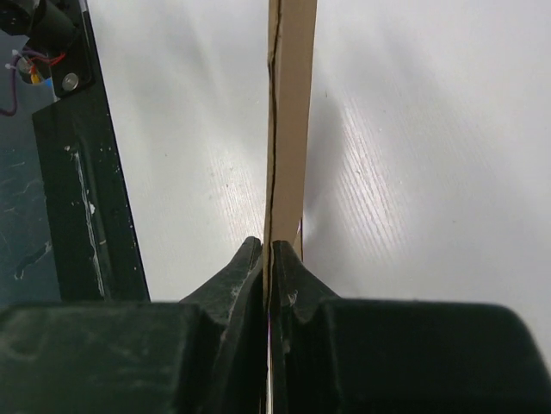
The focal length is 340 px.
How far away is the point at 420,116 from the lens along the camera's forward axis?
0.390 m

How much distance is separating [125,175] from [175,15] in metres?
0.249

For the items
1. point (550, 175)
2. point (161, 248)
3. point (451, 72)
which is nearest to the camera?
point (550, 175)

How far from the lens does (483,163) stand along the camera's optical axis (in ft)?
1.199

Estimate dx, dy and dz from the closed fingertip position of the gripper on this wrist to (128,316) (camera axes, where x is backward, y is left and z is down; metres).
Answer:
(0.117, 0.011, -0.008)

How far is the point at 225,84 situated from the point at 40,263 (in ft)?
1.228

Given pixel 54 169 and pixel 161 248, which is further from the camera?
pixel 54 169

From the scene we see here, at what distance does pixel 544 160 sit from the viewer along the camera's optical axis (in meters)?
0.351

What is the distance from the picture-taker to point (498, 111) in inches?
14.54

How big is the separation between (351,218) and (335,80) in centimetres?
17.4

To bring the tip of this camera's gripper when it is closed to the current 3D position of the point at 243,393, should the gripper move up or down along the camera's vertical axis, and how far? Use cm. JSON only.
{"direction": "down", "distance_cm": 2.0}

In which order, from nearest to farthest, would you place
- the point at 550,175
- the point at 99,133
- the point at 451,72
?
the point at 550,175 → the point at 451,72 → the point at 99,133

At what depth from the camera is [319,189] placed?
40.6cm

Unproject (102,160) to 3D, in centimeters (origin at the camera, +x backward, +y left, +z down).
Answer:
(-49.2, 24.9, -6.4)

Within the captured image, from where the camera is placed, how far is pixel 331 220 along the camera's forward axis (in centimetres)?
39.7

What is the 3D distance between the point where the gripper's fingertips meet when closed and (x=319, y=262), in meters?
0.254

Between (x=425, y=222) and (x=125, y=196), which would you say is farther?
(x=125, y=196)

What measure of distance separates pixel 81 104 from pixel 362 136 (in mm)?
425

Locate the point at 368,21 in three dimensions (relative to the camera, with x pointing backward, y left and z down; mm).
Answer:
(-424, -120, -231)

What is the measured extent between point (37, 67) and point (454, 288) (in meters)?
0.688

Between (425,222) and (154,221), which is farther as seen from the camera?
(154,221)

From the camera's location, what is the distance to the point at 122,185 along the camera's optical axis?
476 millimetres

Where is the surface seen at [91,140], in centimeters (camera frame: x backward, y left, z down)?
(-50.2, 27.2, -9.6)

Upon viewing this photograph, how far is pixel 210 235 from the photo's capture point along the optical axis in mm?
432

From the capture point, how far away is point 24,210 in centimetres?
51.2

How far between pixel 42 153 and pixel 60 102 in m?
0.085

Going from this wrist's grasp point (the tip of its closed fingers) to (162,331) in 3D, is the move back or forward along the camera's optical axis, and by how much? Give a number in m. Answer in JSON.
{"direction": "back", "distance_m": 0.118}
